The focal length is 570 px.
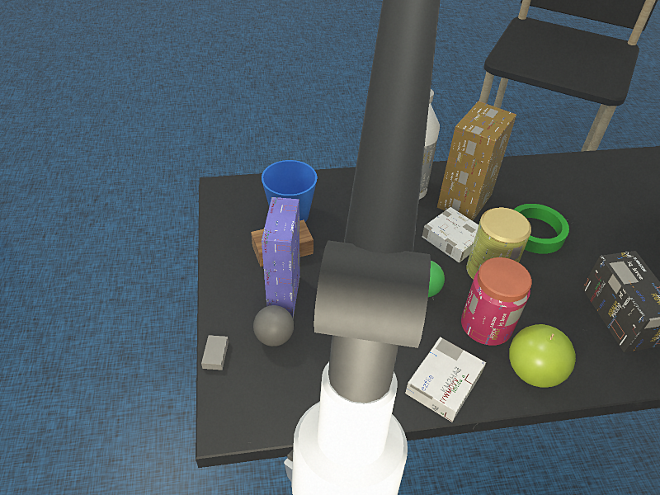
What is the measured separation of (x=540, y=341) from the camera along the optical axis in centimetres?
74.0

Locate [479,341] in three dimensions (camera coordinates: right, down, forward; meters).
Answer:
(0.214, 0.135, 0.818)

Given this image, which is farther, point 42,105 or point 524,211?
point 42,105

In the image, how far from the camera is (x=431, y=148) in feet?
3.142

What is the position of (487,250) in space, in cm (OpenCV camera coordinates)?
(23.2, 0.4, 84.6)

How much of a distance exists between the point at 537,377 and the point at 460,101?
1.986m

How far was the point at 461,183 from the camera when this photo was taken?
3.148 feet

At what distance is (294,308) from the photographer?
84.6cm

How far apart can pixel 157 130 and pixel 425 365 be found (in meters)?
1.850

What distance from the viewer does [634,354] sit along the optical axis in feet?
2.694

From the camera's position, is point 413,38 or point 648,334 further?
point 648,334

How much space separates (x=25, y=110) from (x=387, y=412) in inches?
97.96

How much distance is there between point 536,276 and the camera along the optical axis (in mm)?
918

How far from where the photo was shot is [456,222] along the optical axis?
958mm

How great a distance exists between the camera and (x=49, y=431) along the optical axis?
4.659 ft

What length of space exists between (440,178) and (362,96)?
60.78 inches

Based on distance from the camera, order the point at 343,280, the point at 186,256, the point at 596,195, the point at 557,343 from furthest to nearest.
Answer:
1. the point at 186,256
2. the point at 596,195
3. the point at 557,343
4. the point at 343,280

